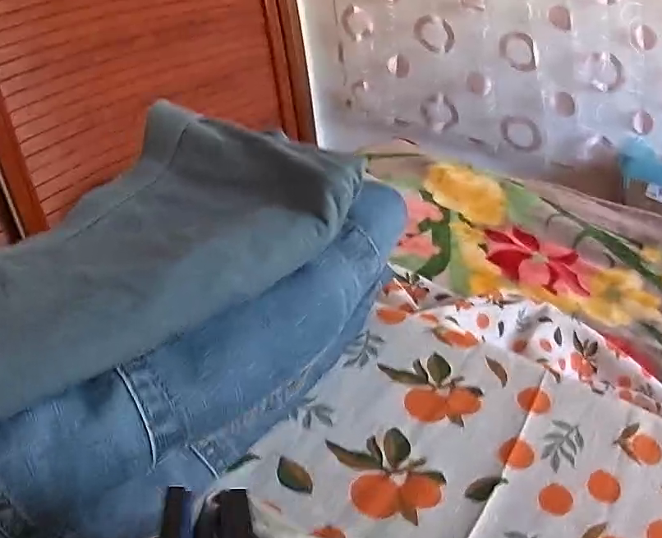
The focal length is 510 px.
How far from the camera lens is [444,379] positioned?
0.283 metres

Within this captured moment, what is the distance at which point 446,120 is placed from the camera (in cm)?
186.7

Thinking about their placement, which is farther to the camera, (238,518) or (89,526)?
(89,526)

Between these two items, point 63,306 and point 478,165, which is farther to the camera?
point 478,165

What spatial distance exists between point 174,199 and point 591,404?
0.844 ft

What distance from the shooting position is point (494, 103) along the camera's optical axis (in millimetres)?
1734

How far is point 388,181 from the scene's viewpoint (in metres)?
1.083

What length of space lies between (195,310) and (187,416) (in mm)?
41

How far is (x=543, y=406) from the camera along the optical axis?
26.2 centimetres

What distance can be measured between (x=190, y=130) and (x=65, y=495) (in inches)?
7.96

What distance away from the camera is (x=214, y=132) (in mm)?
266

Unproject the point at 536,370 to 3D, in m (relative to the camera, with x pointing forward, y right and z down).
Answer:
(0.287, 0.128, 0.054)

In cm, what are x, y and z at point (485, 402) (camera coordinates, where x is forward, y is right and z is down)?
(26.7, 8.8, 6.9)

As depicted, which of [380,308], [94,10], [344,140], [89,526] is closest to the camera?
[89,526]

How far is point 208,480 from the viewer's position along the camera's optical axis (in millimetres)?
216

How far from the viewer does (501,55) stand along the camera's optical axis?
1.633 metres

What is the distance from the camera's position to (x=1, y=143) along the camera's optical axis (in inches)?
22.56

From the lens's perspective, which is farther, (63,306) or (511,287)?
(511,287)

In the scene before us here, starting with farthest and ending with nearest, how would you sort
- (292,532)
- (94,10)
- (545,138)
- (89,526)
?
1. (545,138)
2. (94,10)
3. (292,532)
4. (89,526)

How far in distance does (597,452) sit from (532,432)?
40mm

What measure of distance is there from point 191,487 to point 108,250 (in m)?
0.115

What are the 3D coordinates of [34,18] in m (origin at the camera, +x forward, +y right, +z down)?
(0.577, -0.386, -0.390)

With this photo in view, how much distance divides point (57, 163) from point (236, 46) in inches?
18.43
